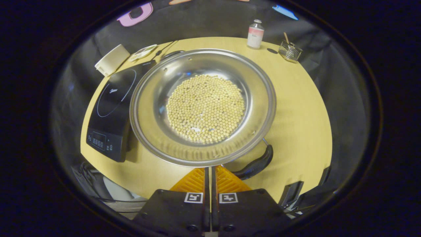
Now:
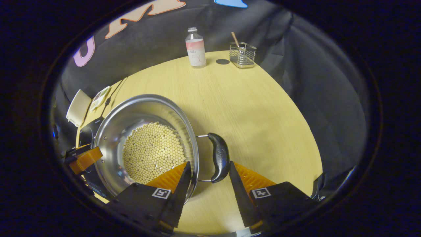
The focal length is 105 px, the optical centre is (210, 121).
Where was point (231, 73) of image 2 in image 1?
[278, 61]
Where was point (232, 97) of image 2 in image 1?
[280, 77]
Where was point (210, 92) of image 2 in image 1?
[264, 68]
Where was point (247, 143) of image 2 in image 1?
[289, 109]
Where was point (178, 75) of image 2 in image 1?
[236, 49]
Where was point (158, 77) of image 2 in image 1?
[216, 45]
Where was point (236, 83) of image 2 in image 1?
[283, 69]
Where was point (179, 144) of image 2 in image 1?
[241, 93]
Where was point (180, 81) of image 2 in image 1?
[239, 53]
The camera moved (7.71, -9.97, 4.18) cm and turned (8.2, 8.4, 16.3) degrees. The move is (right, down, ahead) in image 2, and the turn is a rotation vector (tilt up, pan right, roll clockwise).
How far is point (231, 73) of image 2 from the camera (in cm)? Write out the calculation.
Same point in image 1: (278, 61)
Lens distortion: too large to triangulate
Depth ~ 31.5 cm
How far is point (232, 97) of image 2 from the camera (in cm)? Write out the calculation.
Same point in image 1: (280, 77)
Lens distortion: too large to triangulate
Depth ~ 25.8 cm
